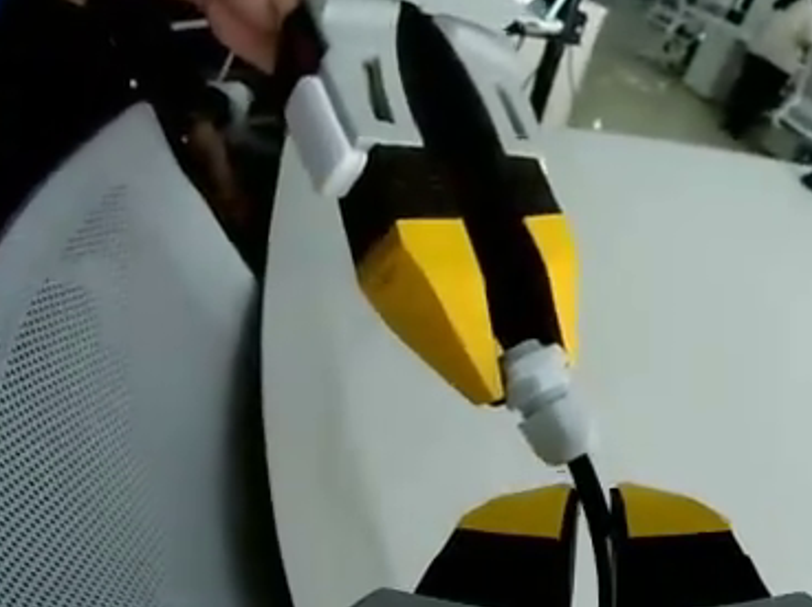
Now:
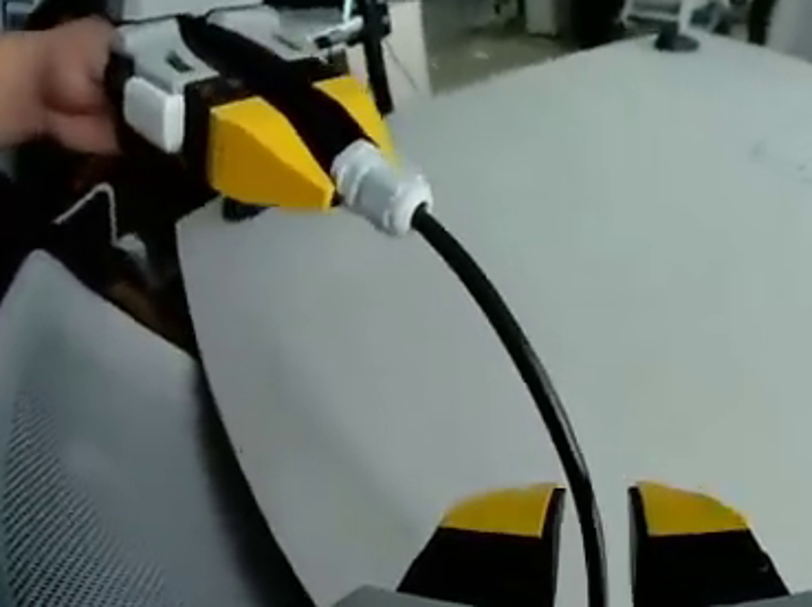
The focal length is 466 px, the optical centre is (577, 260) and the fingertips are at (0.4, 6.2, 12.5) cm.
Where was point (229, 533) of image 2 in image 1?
[225, 489]
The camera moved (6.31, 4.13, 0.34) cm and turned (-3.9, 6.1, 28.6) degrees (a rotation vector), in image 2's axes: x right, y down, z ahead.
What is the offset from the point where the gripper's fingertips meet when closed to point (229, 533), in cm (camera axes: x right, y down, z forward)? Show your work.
In image 1: (225, 489)
Lens distortion: too large to triangulate
Depth by eye: about 17.6 cm
Right of the camera: about -20.0 cm
Down from the camera: about 15.7 cm
From the fingertips = (right, down, depth) - fingertips = (-20.0, 15.7, 17.6) - (0.4, 6.2, 12.5) = (-20.4, 9.5, 5.1) cm
Between the fingers? no
